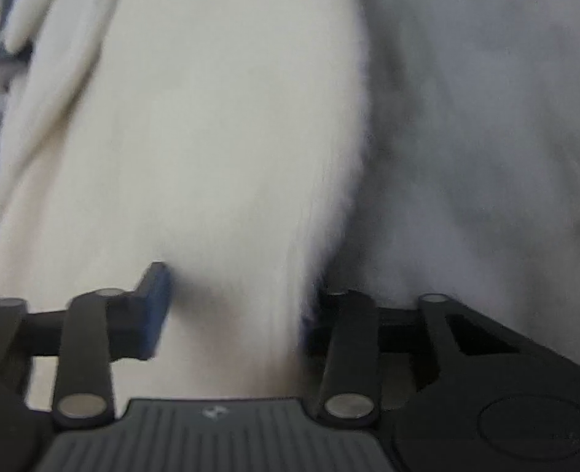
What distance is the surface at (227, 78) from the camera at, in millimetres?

165

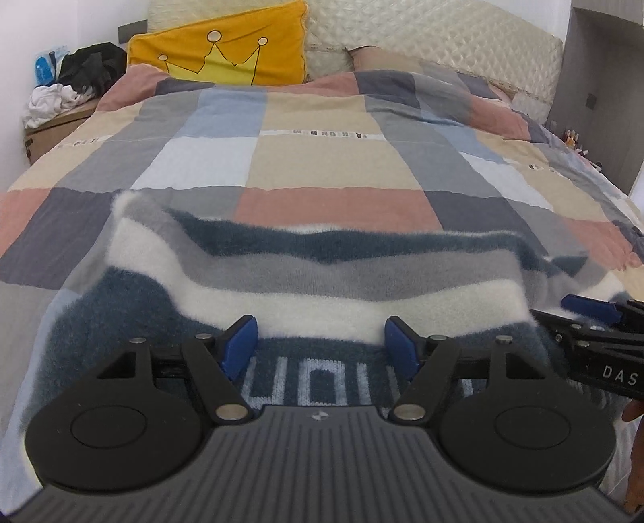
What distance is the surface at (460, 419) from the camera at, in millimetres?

55

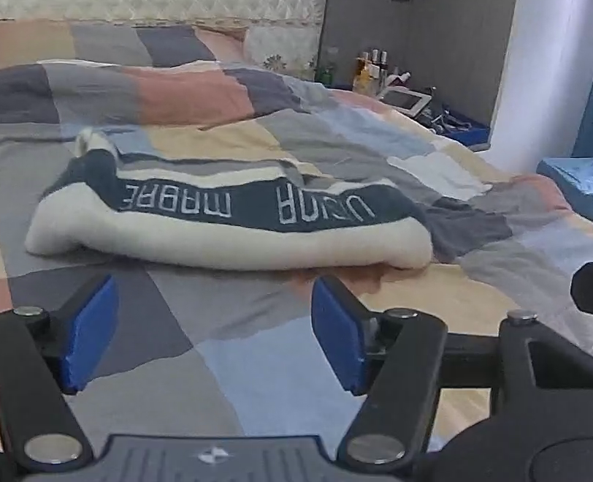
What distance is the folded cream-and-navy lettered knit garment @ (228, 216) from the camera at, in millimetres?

673

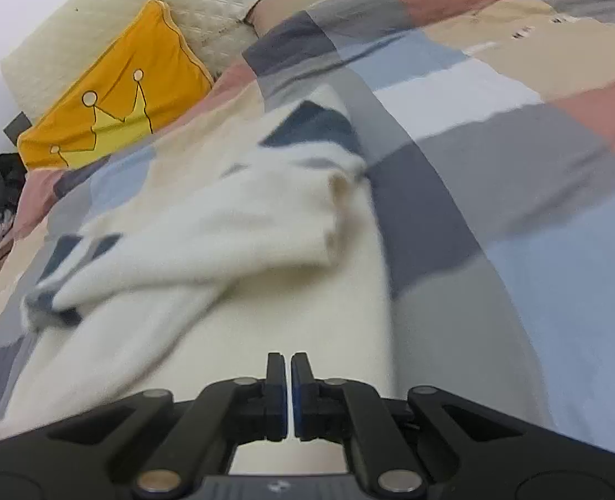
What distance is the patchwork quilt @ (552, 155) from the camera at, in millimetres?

301

